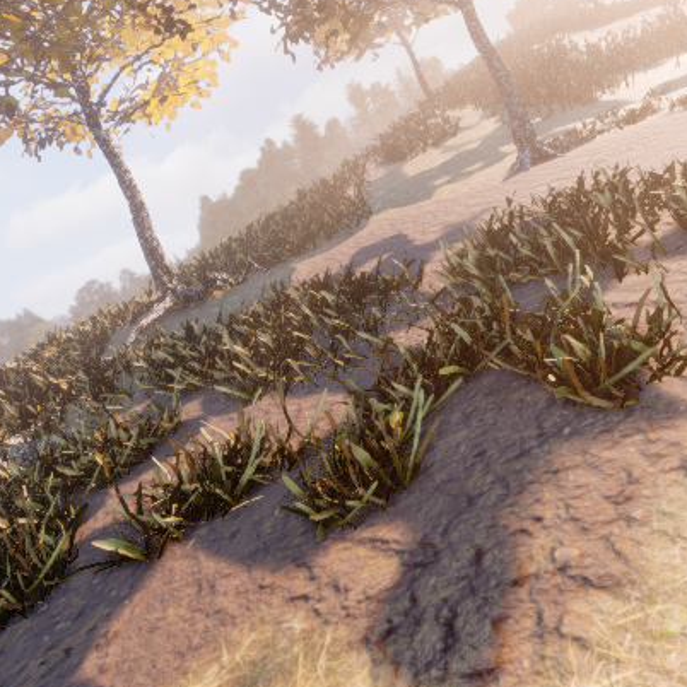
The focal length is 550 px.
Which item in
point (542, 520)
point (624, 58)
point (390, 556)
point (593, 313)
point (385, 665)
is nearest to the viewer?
point (385, 665)

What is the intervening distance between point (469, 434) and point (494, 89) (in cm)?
2984

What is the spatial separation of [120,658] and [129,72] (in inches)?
1038

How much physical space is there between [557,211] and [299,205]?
16.9 m

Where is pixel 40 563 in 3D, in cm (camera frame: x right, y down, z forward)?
(-433, 307, 852)

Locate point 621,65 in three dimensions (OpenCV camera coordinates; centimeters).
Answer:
(1406, -1405, 2550)

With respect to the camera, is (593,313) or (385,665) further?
(593,313)

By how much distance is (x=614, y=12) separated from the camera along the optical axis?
1398 inches

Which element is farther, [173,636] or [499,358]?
[499,358]

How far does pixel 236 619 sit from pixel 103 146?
2054 centimetres

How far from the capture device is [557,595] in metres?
4.58

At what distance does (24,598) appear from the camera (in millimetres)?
7925

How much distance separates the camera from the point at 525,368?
25.2 feet

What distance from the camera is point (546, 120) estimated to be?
79.1 ft

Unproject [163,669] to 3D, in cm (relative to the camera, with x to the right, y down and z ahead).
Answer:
(-174, 312, 587)

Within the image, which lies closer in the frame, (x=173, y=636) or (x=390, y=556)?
(x=390, y=556)

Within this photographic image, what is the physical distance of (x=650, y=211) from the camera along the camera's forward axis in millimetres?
9967

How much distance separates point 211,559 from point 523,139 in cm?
1803

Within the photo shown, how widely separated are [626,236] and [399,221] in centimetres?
1092

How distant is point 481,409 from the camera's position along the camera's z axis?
731cm

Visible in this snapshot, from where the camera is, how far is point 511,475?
5.95 meters

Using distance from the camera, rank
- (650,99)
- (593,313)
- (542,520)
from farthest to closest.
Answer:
(650,99)
(593,313)
(542,520)

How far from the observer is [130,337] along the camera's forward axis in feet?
65.6
